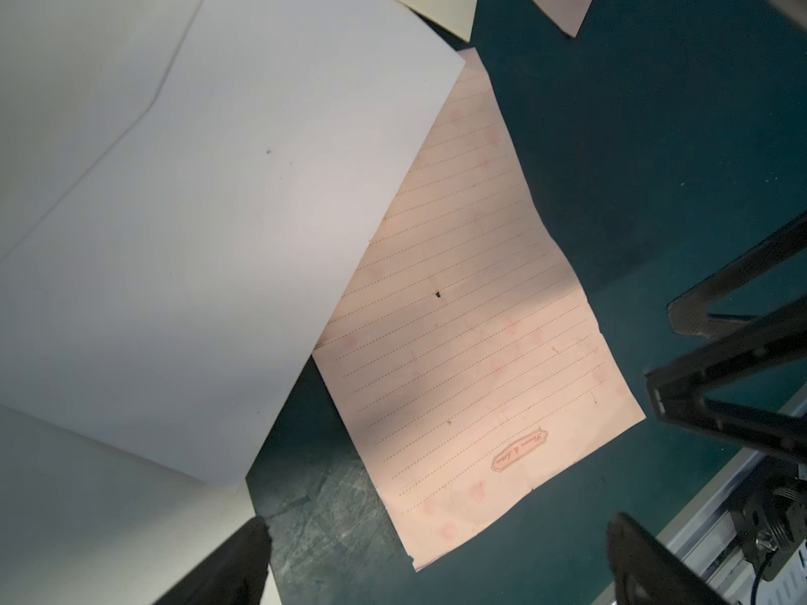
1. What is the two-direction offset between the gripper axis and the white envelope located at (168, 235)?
10.5 cm left and 5.8 cm up
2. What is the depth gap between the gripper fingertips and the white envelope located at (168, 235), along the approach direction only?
7.1 cm
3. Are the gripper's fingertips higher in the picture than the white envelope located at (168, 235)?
no
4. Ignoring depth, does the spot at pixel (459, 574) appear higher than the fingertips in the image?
no
